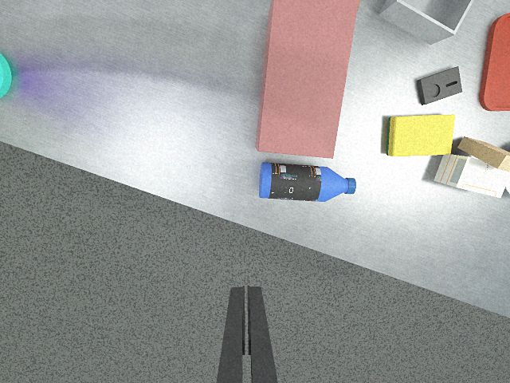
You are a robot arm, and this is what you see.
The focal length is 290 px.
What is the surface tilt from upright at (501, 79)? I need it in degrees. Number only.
90
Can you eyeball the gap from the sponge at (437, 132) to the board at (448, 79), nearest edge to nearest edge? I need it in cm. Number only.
1.8
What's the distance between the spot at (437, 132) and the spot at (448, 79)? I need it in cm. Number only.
9.2
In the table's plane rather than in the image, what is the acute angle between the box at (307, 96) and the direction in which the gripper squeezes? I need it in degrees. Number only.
84
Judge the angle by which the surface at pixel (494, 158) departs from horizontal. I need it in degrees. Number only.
90
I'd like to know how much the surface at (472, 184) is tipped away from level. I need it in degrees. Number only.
0
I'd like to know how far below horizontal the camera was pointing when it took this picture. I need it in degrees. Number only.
77
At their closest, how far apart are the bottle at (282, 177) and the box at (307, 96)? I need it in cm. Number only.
2.1
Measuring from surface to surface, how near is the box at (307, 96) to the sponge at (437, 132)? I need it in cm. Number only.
12.0
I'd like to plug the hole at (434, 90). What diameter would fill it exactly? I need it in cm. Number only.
2.3
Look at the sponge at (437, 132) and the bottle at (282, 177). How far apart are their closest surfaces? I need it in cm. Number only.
8.1
